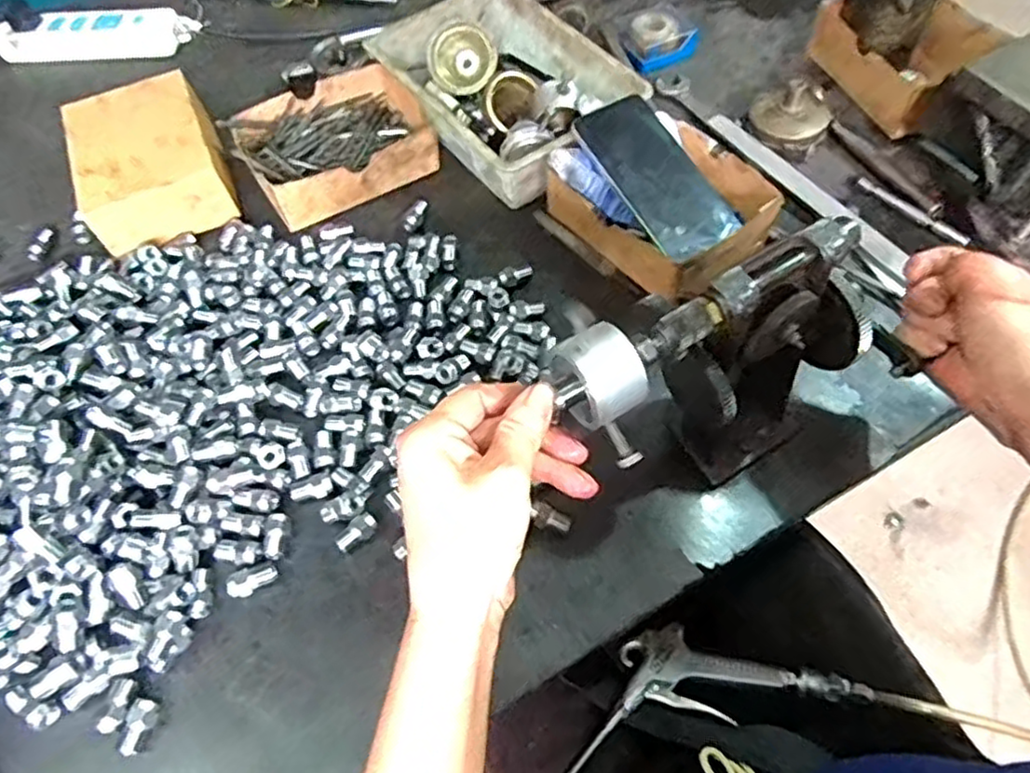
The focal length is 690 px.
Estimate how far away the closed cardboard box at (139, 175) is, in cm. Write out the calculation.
Edges: (121, 86), (169, 241)
Real size ~ 15.1 cm
Apparent size = sqrt((169 - 121)**2 + (241 - 86)**2) = 162 px
Depth = focal length * real size / apparent size = 690 * 15.1 / 162 = 64.3 cm
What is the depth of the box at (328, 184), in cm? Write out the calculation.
Edges: (254, 180), (422, 108)
Real size ~ 17.6 cm
Apparent size = sqrt((422 - 254)**2 + (180 - 108)**2) = 183 px
Depth = focal length * real size / apparent size = 690 * 17.6 / 183 = 66.4 cm
